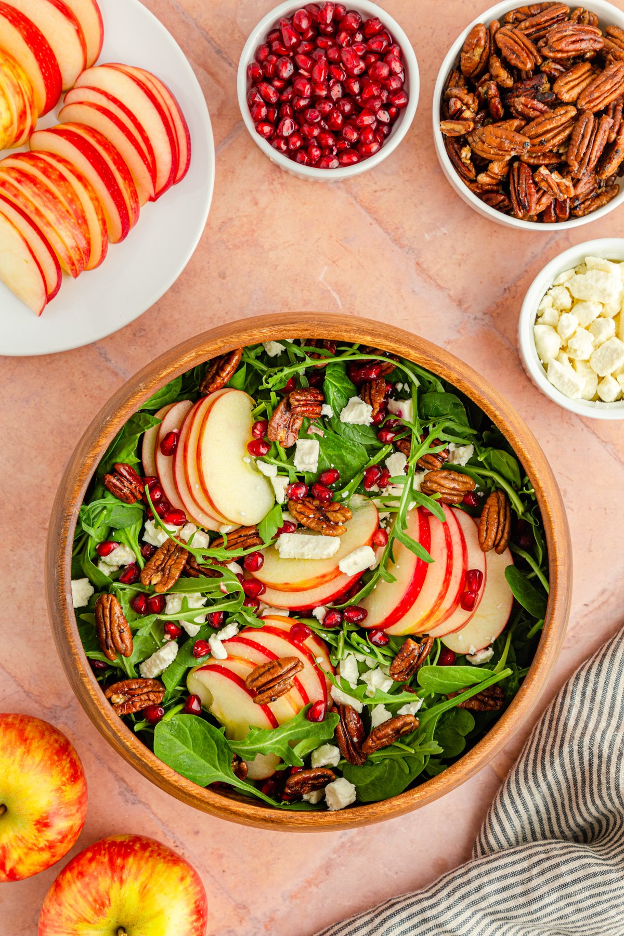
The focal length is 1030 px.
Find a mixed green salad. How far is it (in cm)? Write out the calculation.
Location: (345, 635)
Edges: (72, 586), (544, 563)
Apparent size = sqrt((544 - 72)^2 + (586 - 563)^2) = 473 px
Real size ≈ 23.1 cm
Distance from the camera = focal length * real size / apparent size = 1030 * 23.1 / 473 = 50.3 cm
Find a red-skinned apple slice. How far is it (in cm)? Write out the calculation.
Location: (231, 463)
Edges: (221, 396), (242, 524)
Apparent size = sqrt((242 - 221)^2 + (524 - 396)^2) = 130 px
Real size ≈ 6.2 cm
Distance from the camera = focal length * real size / apparent size = 1030 * 6.2 / 130 = 49.1 cm
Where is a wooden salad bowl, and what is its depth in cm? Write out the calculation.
Location: (210, 350)
Edges: (46, 589), (566, 530)
Apparent size = sqrt((566 - 46)^2 + (589 - 530)^2) = 523 px
Real size ≈ 24.0 cm
Distance from the camera = focal length * real size / apparent size = 1030 * 24.0 / 523 = 47.3 cm
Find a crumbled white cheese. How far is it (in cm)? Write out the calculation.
Location: (307, 546)
Edges: (275, 545), (339, 547)
Apparent size = sqrt((339 - 275)^2 + (547 - 545)^2) = 64 px
Real size ≈ 3.1 cm
Distance from the camera = focal length * real size / apparent size = 1030 * 3.1 / 64 = 49.9 cm
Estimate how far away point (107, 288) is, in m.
0.522
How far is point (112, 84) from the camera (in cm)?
49.8
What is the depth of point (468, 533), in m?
0.514
